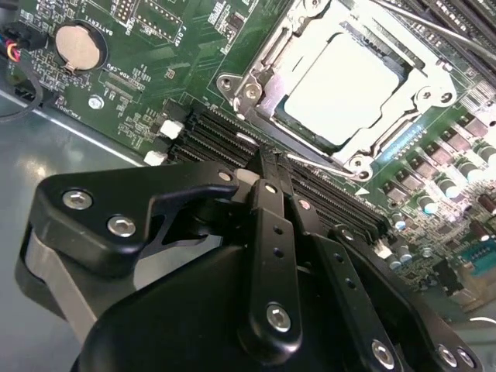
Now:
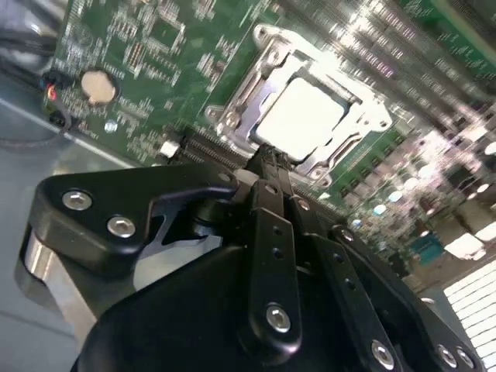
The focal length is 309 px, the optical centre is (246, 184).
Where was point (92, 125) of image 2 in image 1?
[72, 101]
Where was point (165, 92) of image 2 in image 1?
[166, 55]
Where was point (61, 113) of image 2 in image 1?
[31, 84]
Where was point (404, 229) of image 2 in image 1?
[455, 232]
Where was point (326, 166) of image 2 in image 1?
[369, 154]
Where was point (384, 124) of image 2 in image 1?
[448, 98]
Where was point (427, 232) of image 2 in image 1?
[487, 236]
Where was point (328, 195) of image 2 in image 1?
[367, 191]
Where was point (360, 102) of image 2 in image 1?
[422, 67]
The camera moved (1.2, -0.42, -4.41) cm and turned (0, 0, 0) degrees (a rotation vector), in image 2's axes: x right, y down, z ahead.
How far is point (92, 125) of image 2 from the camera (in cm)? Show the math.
Match in image 1: (72, 101)
Lens distortion: small
With the camera's turn undone = (72, 101) rotated by (0, 0, 0) degrees = (72, 101)
Parallax in y = 101 − 125 = -24 px
Pixels from centre = 101 − 184 = -83 px
Depth = (focal length × move down − pixels from centre × move ahead) ÷ parallax = (309 × (-0.42) − (-83) × (-4.41)) ÷ (-24) = (-129.78 − 366.03) ÷ (-24) = -495.81 ÷ (-24) = 20.7 cm
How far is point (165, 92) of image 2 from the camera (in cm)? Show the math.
Match in image 1: (166, 55)
Lens distortion: small
With the camera's turn undone = (166, 55) rotated by (0, 0, 0) degrees = (166, 55)
Parallax in y = 55 − 92 = -37 px
Pixels from centre = 55 − 184 = -129 px
Depth = (focal length × move down − pixels from centre × move ahead) ÷ parallax = (309 × (-0.42) − (-129) × (-4.41)) ÷ (-37) = (-129.78 − 568.89) ÷ (-37) = -698.67 ÷ (-37) = 18.9 cm
